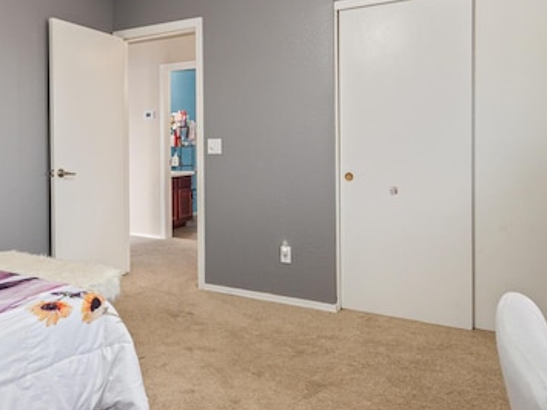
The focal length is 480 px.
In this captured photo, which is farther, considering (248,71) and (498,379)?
(248,71)

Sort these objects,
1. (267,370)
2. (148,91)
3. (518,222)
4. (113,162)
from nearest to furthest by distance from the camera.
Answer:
(267,370) → (518,222) → (113,162) → (148,91)

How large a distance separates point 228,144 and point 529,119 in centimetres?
186

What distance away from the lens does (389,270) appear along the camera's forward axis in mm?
3288

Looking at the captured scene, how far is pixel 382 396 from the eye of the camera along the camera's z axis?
2301mm

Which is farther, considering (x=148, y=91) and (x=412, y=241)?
(x=148, y=91)

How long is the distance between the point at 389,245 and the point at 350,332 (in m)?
0.62

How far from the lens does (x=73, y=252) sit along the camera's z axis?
3380 mm

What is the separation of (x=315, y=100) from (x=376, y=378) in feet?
5.75

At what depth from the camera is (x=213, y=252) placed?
12.2ft

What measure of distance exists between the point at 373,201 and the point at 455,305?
77 centimetres

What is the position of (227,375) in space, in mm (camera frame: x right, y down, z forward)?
(-240, 822, 2386)

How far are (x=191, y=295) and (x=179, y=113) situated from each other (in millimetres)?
3765

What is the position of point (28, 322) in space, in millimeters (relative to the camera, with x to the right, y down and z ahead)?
(-822, 397, 1516)

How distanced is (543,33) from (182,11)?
92.8 inches

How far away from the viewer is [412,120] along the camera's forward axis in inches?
123

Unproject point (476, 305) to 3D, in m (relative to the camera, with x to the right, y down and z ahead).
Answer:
(1.18, 0.59, 3.15)

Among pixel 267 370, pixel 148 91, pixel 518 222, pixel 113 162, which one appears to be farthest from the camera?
pixel 148 91

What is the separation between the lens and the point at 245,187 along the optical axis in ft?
11.7

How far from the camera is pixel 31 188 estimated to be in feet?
10.3

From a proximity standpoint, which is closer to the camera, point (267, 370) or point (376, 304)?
point (267, 370)

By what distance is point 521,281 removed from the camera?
304 centimetres

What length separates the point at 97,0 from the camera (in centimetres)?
365
